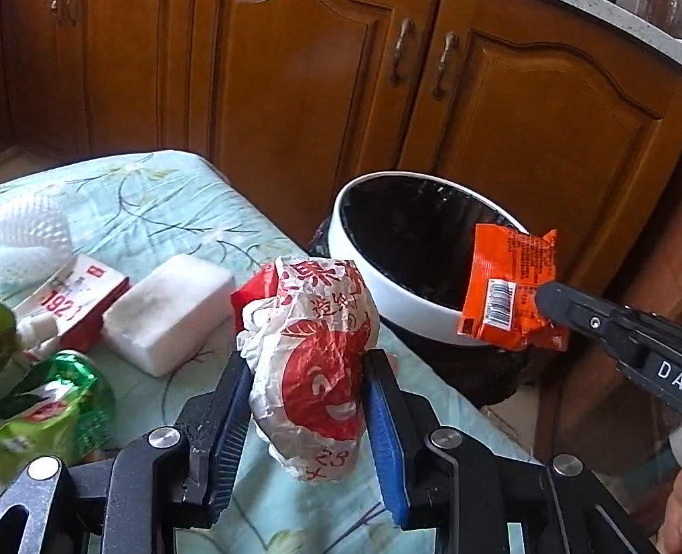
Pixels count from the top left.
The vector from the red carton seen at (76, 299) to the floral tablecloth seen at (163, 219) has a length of 12.9 cm.
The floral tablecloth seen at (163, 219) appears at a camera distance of 32.3 cm.
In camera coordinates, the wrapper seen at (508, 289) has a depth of 21.5 cm.
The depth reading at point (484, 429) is 23.5 cm.
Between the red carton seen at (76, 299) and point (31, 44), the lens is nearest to the red carton seen at (76, 299).
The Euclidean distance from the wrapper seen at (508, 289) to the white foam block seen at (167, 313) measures 18.8 cm.
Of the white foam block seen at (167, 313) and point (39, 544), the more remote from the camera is the white foam block seen at (167, 313).
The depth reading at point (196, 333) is 22.6 cm.
